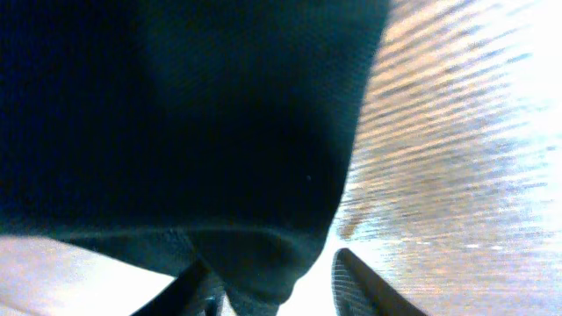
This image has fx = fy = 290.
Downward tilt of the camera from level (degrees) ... 42
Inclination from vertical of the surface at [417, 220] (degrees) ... 90
